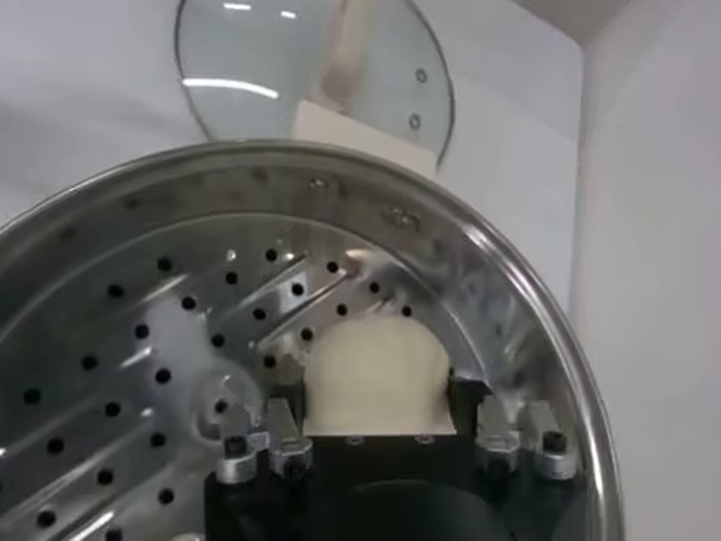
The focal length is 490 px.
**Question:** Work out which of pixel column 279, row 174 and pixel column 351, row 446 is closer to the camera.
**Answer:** It looks like pixel column 351, row 446 is nearer.

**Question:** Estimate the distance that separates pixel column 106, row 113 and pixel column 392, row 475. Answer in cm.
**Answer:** 37.4cm or so.

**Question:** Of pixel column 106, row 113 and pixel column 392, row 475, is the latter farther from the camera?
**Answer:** No

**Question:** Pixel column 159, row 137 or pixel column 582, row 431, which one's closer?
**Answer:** pixel column 582, row 431

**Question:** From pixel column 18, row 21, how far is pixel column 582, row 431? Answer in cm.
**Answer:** ~48.6cm

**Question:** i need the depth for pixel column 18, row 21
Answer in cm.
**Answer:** That's 37.6cm.

